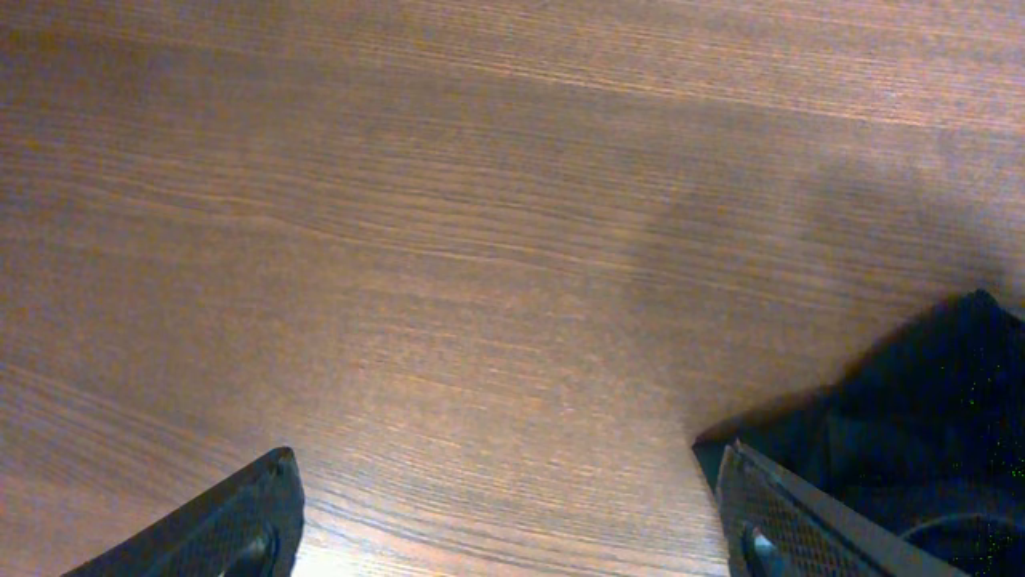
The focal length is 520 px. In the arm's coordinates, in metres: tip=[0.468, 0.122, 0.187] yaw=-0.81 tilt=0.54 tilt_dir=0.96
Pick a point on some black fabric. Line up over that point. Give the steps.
Black fabric: pixel (908, 441)
Spot straight below the gripper: (551, 377)
Error right in the image ≈ 0.185 m
Error up in the image ≈ -0.029 m
Image right, in the arm's axes = (cos(yaw), sin(yaw)) = (cos(-0.81), sin(-0.81)) = (0.689, -0.724)
Image up, in the arm's axes = (-sin(yaw), cos(yaw)) = (0.724, 0.689)
Move = error right × image right + error up × image up = 0.185 × (0.689, -0.724) + (-0.029) × (0.724, 0.689) = (0.106, -0.154) m
Goal = tip + move = (0.468, 0.122) + (0.106, -0.154) = (0.574, -0.032) m
Length of the move = √(0.106² + (-0.154)²) = 0.187 m
Lined up already (within 0.02 m)? 0.187 ≥ 0.02, so no
